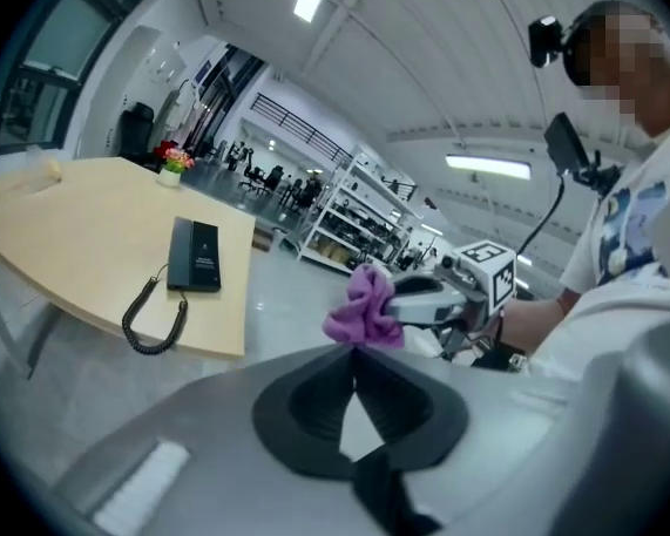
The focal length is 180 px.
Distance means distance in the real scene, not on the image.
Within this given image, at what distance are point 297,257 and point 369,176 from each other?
168.7 centimetres

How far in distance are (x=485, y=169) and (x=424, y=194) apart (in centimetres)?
213.7

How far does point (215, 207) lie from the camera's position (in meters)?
0.831

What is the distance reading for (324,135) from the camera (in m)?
6.263

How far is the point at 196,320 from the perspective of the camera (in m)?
0.276

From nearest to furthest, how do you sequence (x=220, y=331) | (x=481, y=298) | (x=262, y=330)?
(x=481, y=298), (x=220, y=331), (x=262, y=330)

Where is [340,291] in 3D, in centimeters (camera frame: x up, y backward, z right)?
(-35.8, -268.6, 8.7)

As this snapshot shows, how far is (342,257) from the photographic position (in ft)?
10.751

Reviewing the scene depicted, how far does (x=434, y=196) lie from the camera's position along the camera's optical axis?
141.98 inches

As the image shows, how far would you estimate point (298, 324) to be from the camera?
1545mm

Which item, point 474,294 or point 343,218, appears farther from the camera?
point 343,218

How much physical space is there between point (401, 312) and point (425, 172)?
4.138 m

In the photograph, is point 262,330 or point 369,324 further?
point 262,330

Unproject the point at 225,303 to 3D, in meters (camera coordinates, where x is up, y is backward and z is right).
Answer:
(-0.078, -0.357, -0.239)

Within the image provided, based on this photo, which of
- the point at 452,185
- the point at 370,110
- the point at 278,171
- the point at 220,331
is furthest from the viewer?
the point at 278,171

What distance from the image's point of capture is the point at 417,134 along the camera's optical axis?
2.108m

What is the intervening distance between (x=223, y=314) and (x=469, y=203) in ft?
13.688

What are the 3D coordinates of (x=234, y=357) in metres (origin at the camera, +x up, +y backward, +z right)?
(-0.157, -0.276, -0.178)

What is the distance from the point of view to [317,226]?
263.3 centimetres

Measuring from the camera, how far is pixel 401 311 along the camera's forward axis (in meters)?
0.180

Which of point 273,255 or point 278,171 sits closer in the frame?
point 273,255

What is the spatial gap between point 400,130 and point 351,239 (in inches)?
82.18

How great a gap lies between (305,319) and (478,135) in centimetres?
271.8
